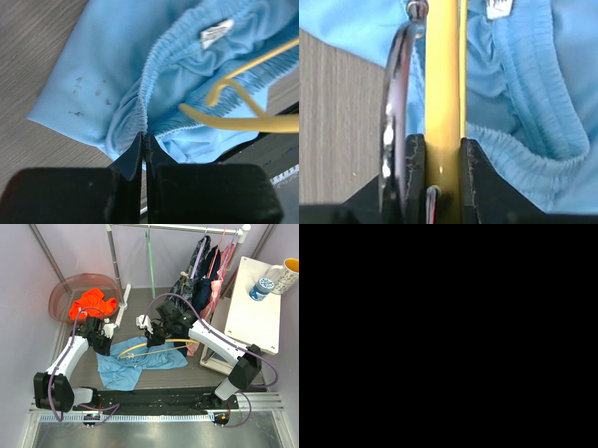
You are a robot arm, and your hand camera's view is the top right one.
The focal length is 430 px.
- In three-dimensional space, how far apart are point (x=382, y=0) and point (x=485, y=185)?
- around 26.4 cm
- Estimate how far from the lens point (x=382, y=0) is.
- around 33.3 cm
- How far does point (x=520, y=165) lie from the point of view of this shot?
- around 27.2 cm
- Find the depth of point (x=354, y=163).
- around 35.4 cm
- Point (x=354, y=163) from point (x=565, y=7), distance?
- around 20.8 cm
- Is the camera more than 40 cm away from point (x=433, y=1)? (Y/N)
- N
